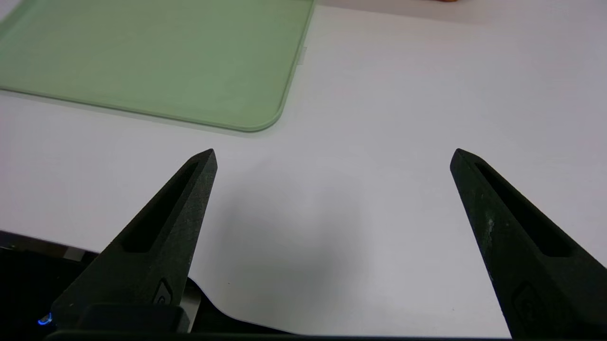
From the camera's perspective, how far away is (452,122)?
1.069 feet

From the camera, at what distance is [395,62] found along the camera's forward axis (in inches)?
14.33

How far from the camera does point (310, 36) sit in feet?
1.260

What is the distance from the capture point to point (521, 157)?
0.307 meters

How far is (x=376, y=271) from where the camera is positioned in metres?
0.259

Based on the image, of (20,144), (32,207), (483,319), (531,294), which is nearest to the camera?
(531,294)

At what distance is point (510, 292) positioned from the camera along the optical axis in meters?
0.080

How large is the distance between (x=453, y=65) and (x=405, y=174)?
0.536 ft

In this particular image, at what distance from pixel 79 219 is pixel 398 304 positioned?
0.293 meters

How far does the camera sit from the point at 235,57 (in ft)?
1.202

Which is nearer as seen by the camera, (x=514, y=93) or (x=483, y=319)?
(x=483, y=319)

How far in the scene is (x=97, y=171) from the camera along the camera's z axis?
30.3cm

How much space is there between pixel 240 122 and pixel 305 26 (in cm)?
16.1

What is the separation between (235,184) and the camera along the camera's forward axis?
0.971ft

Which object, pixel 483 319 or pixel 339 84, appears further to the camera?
pixel 339 84

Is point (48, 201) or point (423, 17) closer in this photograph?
point (48, 201)

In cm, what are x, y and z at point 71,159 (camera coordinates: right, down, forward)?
(-23.8, -1.3, 31.0)

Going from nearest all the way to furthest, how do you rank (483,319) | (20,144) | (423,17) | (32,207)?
1. (483,319)
2. (32,207)
3. (20,144)
4. (423,17)

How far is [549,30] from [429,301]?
0.381m

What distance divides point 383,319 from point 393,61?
0.281 meters

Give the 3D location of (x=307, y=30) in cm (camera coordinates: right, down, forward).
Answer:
(0.2, -18.0, 38.8)

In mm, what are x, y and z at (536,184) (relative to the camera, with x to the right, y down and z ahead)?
(222, 12, 294)

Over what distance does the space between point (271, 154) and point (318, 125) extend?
59mm
